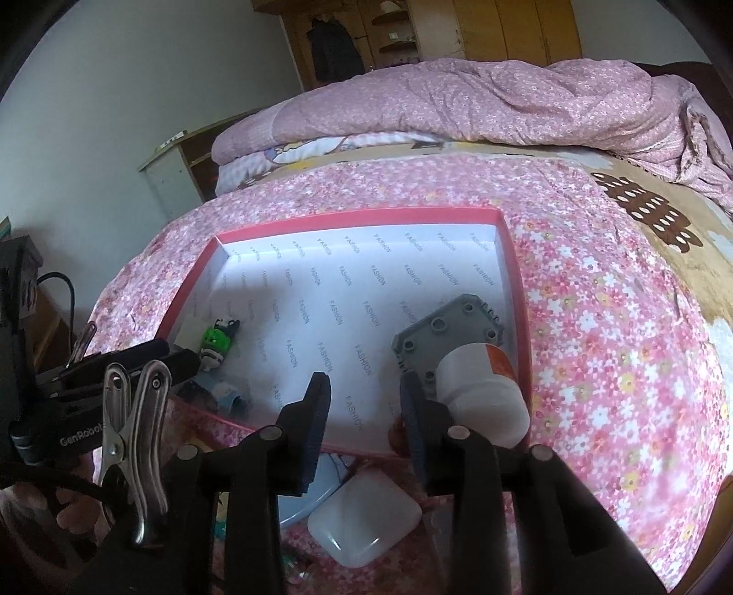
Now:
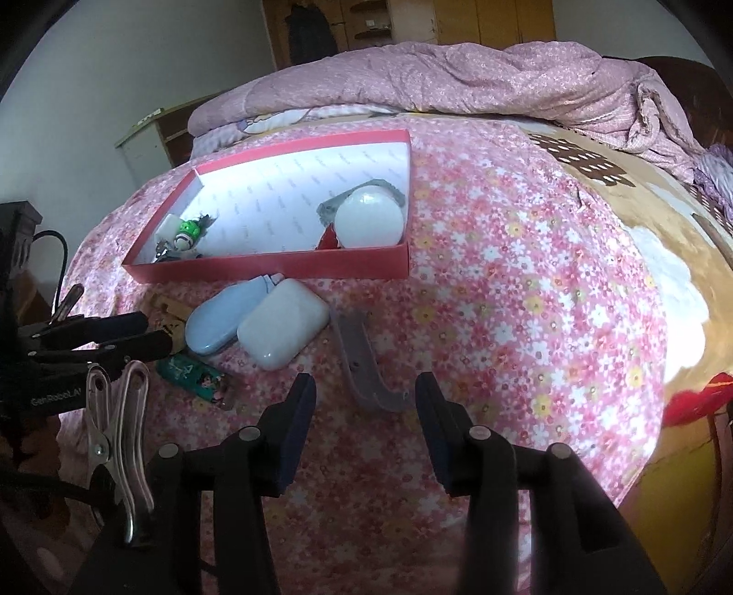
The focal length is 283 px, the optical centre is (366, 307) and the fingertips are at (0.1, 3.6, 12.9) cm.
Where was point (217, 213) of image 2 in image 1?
[250, 313]
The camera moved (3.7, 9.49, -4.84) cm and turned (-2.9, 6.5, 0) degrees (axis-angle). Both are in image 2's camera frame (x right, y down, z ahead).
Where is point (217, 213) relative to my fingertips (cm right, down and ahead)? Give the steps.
In image 1: (250, 313)
Lens distortion: too large to triangulate
Depth by eye ≈ 26.5 cm
Right of the camera ≈ -16.2 cm
Down from the camera ≈ -10.1 cm
From the fingertips = (right, down, depth) - fingertips = (-16.2, -10.1, 26.5) - (0.1, 3.6, 12.9) = (-16.3, -13.7, 13.6) cm
Between the fingers? no
